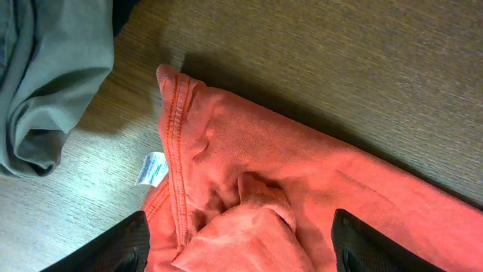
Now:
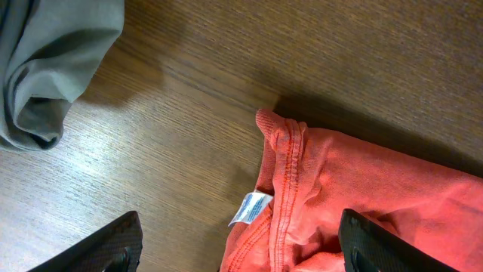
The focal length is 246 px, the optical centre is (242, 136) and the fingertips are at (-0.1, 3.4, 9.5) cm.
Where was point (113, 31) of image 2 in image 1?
[104, 68]
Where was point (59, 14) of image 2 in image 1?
[56, 58]
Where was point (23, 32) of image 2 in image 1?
[24, 74]
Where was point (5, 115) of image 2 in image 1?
[7, 147]
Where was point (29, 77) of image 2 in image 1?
[29, 112]
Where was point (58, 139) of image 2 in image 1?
[54, 166]
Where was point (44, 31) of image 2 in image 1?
[43, 73]
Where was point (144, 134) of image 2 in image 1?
[137, 159]
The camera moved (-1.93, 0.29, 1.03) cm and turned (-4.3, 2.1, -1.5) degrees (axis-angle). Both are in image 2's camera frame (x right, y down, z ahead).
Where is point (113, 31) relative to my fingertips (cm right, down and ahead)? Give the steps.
In image 1: (104, 68)
Lens distortion: small
Corrected for the turn = (104, 68) rotated by (4.3, -2.1, 1.5) degrees = (90, 42)
Disparity in x = 90 - 113 = -23 px
Pixels from centre = 90 - 242 = -152 px
Depth = (focal length · move right - pixels from centre · move ahead) / disparity = (246 · (-1.93) - (-152) · 1.03) / (-23) = (-474.78 - (-156.56)) / (-23) = -318.22 / (-23) = 13.8 cm
Right of the camera = (x - centre x) · depth / focal length = (113 - 242) · 13.8 / 246 = -7.2 cm
Down from the camera = (y - centre y) · depth / focal length = (31 - 136) · 13.8 / 246 = -5.9 cm
Offset = (right, down, depth) - fingertips = (-7.2, -5.9, 13.8) - (-0.1, 3.4, 9.5) = (-7.1, -9.3, 4.3) cm
Between the fingers? no
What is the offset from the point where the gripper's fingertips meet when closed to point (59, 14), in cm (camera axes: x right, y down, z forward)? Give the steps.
In image 1: (56, 58)
Lens distortion: small
Corrected for the turn = (56, 58) rotated by (4.3, -2.1, 1.5) degrees = (38, 29)
Disparity in x = 38 - 59 = -21 px
Pixels from centre = 38 - 242 = -204 px
Depth = (focal length · move right - pixels from centre · move ahead) / disparity = (246 · (-1.93) - (-204) · 1.03) / (-21) = (-474.78 - (-210.12)) / (-21) = -264.66 / (-21) = 12.6 cm
Right of the camera = (x - centre x) · depth / focal length = (59 - 242) · 12.6 / 246 = -9.4 cm
Down from the camera = (y - centre y) · depth / focal length = (14 - 136) · 12.6 / 246 = -6.2 cm
Offset = (right, down, depth) - fingertips = (-9.4, -6.2, 12.6) - (-0.1, 3.4, 9.5) = (-9.3, -9.6, 3.1) cm
Between the fingers? no
